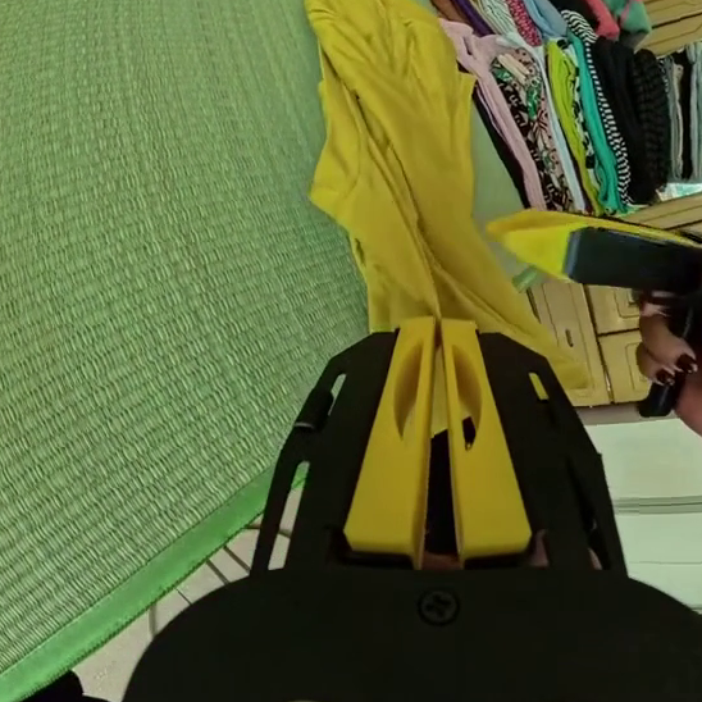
(1) distance camera the point at (x=165, y=156)
a: 13.6 inches b: 7.3 inches
Solution: b
(2) What is the depth value of the point at (x=260, y=214)?
a: 8.7 inches b: 5.0 inches
Solution: a
(3) Depth estimate for the point at (x=278, y=210), please.
a: 18.6 inches b: 9.0 inches
Solution: b
(4) Need depth of the point at (x=147, y=128) from the camera.
a: 7.1 inches b: 11.1 inches c: 27.7 inches d: 17.6 inches
Solution: a
(5) Depth estimate for the point at (x=205, y=163), please.
a: 3.8 inches b: 7.9 inches c: 16.4 inches d: 1.8 inches
Solution: b
(6) Report the depth value at the point at (x=274, y=41).
a: 16.0 inches b: 9.1 inches
Solution: b
(7) Less than 13 inches from the camera: is that where the point at (x=281, y=210) is?
a: Yes b: No
Solution: a
(8) How much is the distance from the point at (x=260, y=214) to the point at (x=165, y=156)?
a: 1.4 inches b: 2.8 inches
Solution: b
